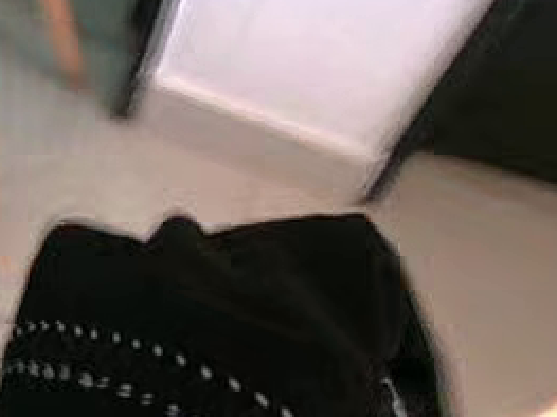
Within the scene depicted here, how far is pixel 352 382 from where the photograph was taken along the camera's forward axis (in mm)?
73

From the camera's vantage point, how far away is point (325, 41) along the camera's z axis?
1087mm

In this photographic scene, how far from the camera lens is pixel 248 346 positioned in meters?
0.073

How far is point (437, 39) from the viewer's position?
1089 millimetres

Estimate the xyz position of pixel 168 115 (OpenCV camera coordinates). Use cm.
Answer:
(-14.9, -12.5, 116.3)

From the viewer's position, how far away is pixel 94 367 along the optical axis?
0.241 ft

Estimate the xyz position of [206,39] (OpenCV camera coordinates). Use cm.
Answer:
(-9.0, -21.0, 107.9)

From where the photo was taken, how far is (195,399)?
0.071m

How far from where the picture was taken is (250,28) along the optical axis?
1070 mm

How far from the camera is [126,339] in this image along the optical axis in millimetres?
74

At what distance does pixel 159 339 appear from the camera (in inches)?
2.90
